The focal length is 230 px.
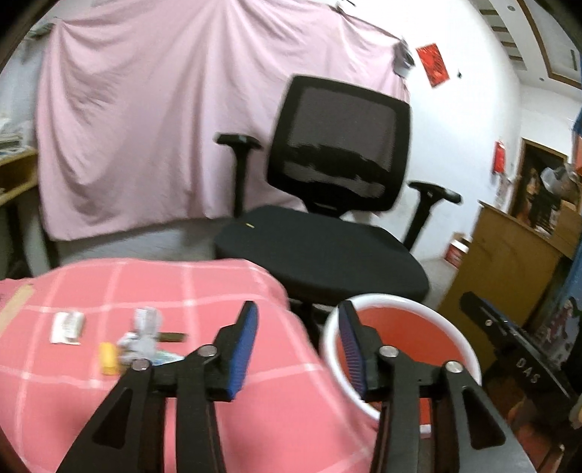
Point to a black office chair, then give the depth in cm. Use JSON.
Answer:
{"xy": [332, 250], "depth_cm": 52.1}

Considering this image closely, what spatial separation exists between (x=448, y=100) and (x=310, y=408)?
200.5cm

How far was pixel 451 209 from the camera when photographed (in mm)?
1752

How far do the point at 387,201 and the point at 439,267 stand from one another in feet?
4.973

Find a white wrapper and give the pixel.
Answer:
(67, 327)

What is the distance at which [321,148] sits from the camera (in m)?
0.726

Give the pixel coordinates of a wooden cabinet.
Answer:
(509,265)

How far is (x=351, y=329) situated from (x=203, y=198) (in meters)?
0.883

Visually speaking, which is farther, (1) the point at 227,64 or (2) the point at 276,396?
(1) the point at 227,64

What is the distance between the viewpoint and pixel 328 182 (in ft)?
2.536

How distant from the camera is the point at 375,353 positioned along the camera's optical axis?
0.073 m

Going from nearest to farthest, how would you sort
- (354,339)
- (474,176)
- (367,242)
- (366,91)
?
(354,339)
(367,242)
(366,91)
(474,176)

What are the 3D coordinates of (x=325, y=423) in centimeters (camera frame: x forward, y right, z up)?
(14.2, 2.7, -15.3)

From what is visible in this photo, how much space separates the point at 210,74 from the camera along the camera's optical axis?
0.707m

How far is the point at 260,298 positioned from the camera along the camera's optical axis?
27.0 cm

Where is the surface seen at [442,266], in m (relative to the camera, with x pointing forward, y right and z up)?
(1.836, 1.430, -0.268)

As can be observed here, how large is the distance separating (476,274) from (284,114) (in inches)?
36.38

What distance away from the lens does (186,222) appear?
954mm

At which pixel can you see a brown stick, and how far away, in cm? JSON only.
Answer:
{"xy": [173, 337], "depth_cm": 18.4}

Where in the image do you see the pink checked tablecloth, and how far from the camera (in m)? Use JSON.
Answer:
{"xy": [204, 295], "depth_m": 0.249}

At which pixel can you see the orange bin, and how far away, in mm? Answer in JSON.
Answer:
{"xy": [400, 333], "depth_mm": 390}

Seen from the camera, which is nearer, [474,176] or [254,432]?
[254,432]

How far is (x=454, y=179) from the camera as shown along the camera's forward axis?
62.63 inches
